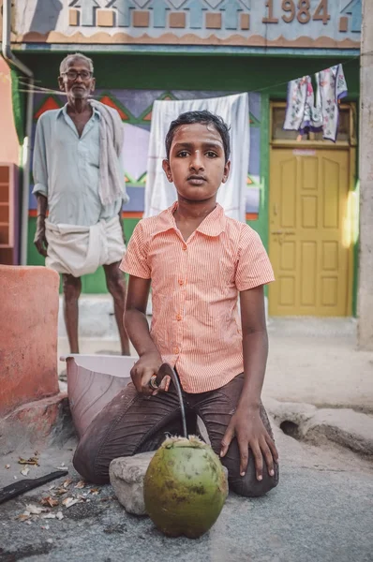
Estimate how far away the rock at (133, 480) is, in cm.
190.5
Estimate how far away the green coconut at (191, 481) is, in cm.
165.6
